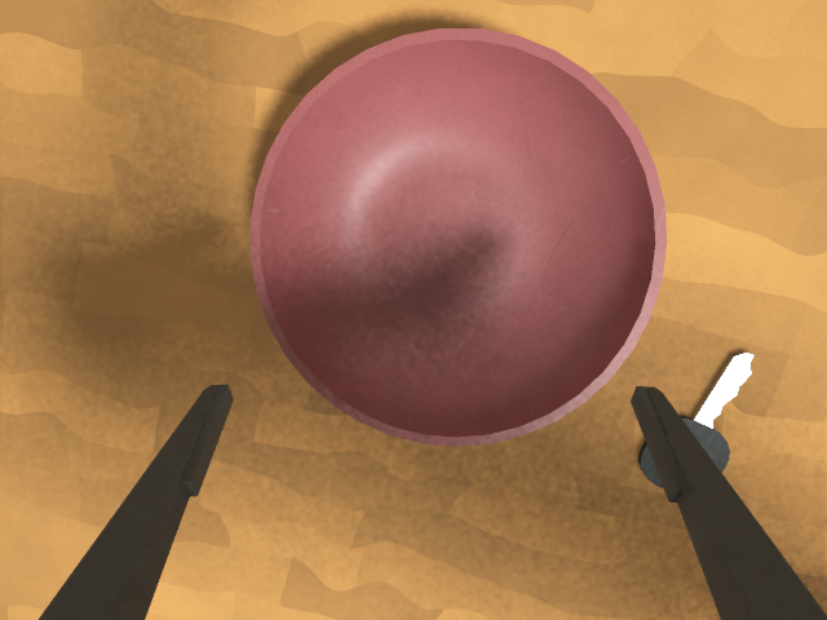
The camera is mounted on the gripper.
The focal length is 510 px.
1. Guess how far the key is from the lens. Measure in centimeters. A rough figure will do. Write numbers in words.
Seventeen centimetres.
2. What is the separation between the fingertips and the bowl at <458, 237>, in centimeters? A rough figure will do. Write numbers in words.
Eight centimetres.
3. How far must I translate sideways so my jaws align with the key, in centimeters? A rough figure will do. Write numbers in words.
Nine centimetres right.
4. The surface at <817, 208> closer than 30 centimetres to the fingertips? Return a boolean.
True
